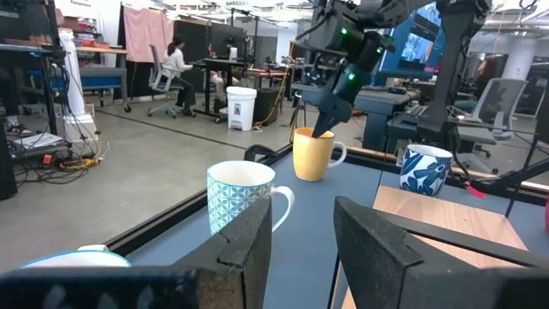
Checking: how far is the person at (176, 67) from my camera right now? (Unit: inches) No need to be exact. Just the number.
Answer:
141
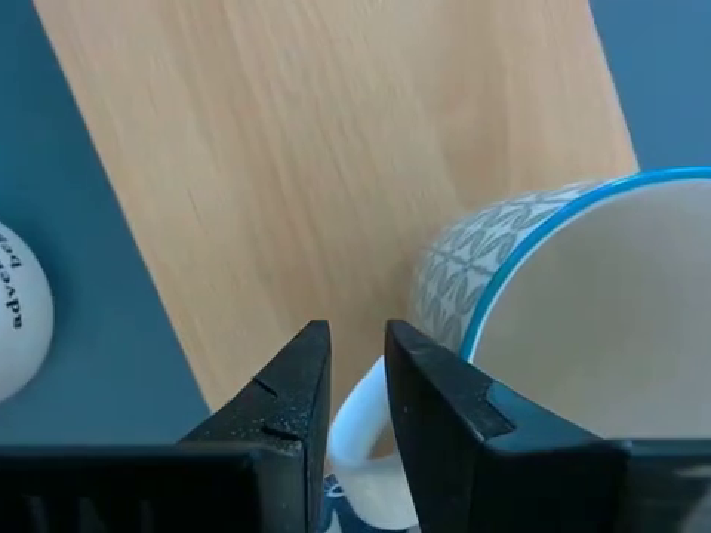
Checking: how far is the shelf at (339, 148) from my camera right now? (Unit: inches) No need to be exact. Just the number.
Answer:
7
